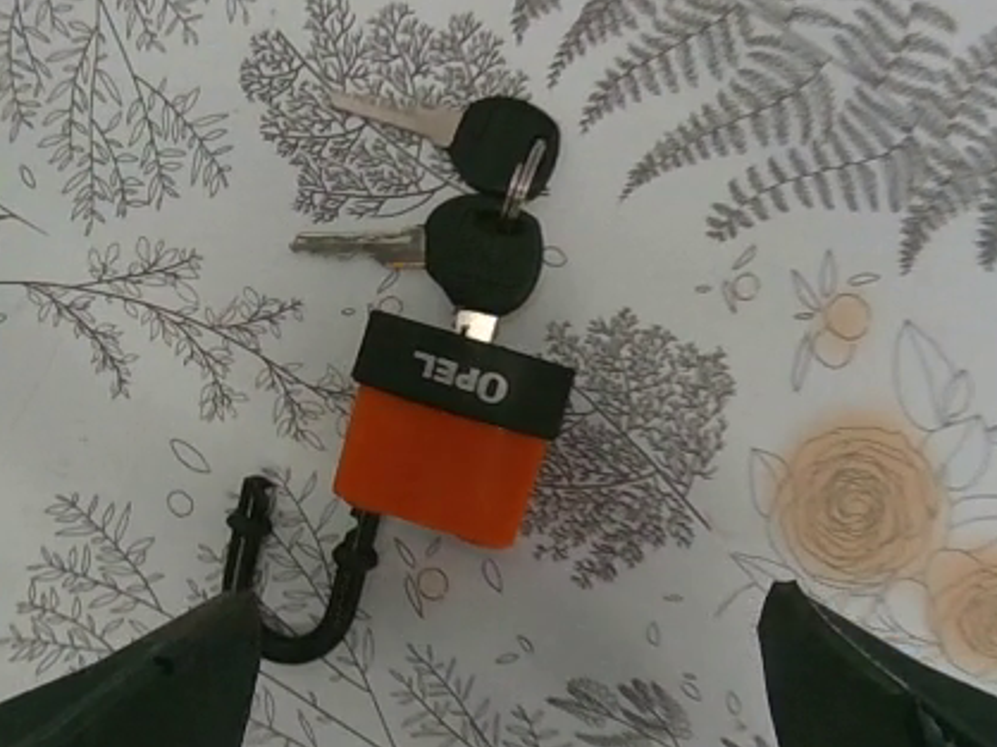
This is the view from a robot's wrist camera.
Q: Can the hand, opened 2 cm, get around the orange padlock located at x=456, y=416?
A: No
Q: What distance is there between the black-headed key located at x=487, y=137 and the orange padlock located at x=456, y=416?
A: 6.7 cm
